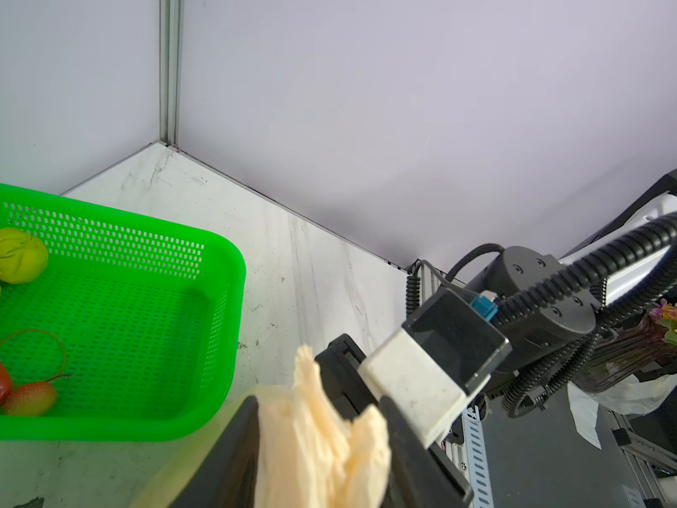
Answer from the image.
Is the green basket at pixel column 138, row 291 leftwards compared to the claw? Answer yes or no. yes
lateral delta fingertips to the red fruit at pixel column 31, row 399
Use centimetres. 29.8 left
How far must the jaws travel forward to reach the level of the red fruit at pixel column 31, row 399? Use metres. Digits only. 0.141
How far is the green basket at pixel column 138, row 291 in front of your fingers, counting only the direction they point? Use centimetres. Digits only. 31.1
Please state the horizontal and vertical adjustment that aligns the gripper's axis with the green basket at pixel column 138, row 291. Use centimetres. 27.9 left and 16.4 down
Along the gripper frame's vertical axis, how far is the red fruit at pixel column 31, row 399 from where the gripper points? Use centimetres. 17.3 down
